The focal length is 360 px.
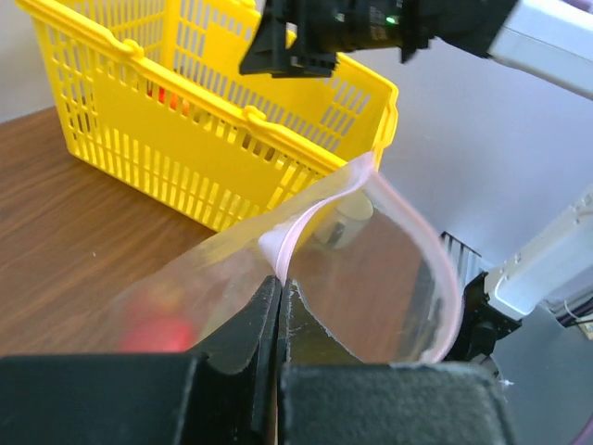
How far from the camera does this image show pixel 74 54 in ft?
1.410

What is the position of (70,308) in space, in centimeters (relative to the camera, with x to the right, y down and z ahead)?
(-26.8, 9.6, 41.4)

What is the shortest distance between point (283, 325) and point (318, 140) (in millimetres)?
633

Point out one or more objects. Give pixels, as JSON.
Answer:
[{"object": "pink zipper strip", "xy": [296, 233]}]

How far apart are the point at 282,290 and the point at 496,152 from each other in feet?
2.226

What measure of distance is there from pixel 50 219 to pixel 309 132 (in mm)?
446

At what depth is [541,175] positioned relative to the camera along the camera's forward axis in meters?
0.664

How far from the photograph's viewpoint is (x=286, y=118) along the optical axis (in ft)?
2.266

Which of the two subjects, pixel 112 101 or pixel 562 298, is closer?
pixel 112 101

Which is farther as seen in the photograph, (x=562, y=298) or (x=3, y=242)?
(x=562, y=298)

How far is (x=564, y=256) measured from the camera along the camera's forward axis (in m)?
0.420

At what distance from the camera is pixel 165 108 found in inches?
16.49

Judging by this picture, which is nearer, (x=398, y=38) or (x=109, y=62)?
(x=398, y=38)

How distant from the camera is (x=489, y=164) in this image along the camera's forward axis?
2.270ft

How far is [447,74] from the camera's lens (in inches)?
25.01

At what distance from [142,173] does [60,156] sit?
14.4cm

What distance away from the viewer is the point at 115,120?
46.0 centimetres

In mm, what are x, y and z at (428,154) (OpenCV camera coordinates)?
(256, -144, 731)
